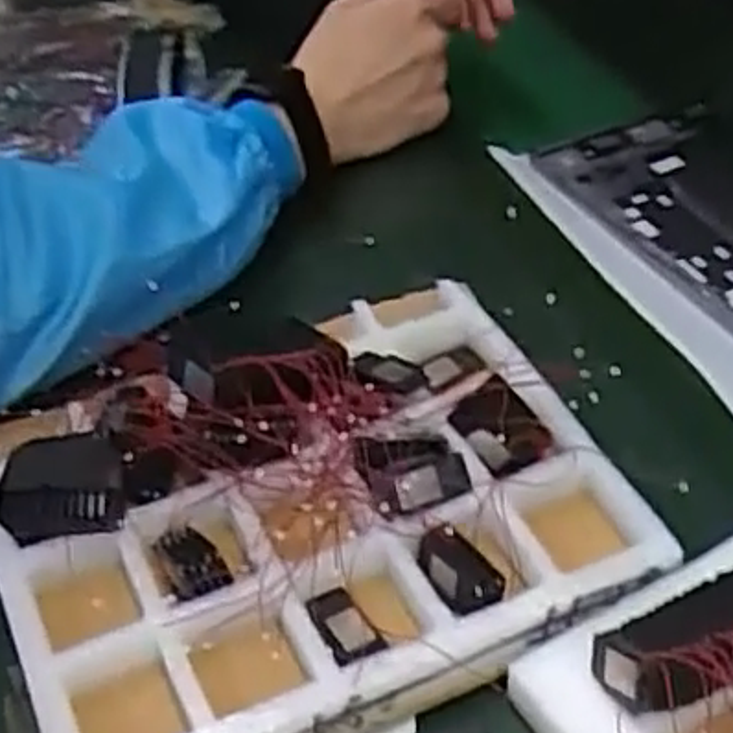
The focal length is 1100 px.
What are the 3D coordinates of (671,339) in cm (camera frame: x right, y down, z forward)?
(15.8, -1.3, 56.7)

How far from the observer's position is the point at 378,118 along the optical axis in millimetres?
692

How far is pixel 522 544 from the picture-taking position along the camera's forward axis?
0.438 m

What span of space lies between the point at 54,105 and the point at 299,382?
0.369m

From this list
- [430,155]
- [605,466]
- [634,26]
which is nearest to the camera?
[605,466]

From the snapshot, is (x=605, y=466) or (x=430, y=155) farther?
(x=430, y=155)

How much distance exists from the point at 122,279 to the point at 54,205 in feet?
0.145

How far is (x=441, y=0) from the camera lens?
27.88 inches

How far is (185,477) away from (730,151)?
415mm

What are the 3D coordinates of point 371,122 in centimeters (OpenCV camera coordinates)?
(0.5, -14.2, 69.1)

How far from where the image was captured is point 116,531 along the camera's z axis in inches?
17.83

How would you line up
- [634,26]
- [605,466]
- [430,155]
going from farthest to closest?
[634,26], [430,155], [605,466]

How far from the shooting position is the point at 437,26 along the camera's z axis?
68.4 cm

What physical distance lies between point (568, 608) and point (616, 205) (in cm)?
32.3

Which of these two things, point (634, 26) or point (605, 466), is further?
point (634, 26)

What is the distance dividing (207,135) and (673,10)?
1.975 feet

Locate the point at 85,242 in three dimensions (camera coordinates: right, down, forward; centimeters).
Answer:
(-13.2, -5.6, 54.5)

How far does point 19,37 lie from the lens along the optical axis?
0.805 metres

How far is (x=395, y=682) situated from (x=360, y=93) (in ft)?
1.299

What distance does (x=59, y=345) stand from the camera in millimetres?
541

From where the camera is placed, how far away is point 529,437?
471mm

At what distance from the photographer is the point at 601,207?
2.189 feet
